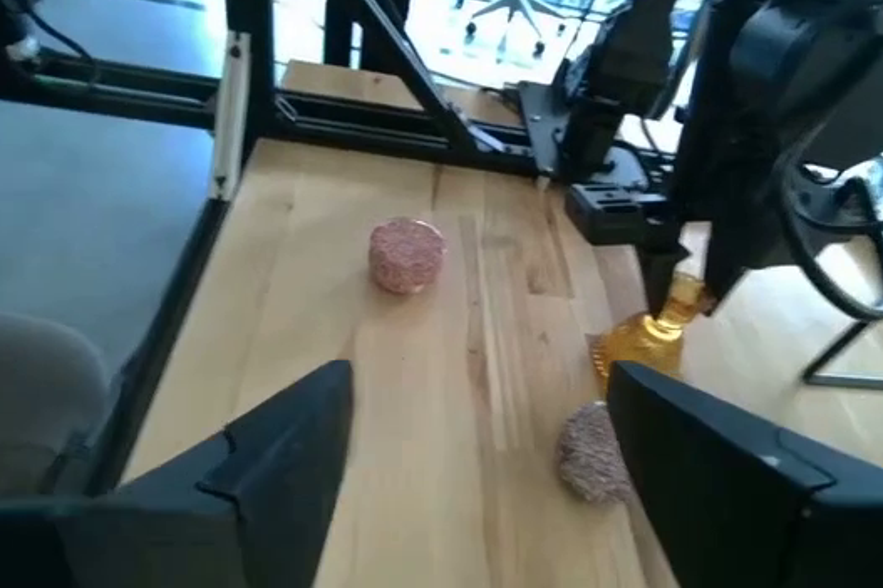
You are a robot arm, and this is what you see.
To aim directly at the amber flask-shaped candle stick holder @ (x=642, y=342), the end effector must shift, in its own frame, down.
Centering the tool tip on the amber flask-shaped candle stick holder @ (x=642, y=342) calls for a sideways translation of 6 inches to the right.
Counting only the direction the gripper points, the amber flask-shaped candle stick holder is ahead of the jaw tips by 11 inches.
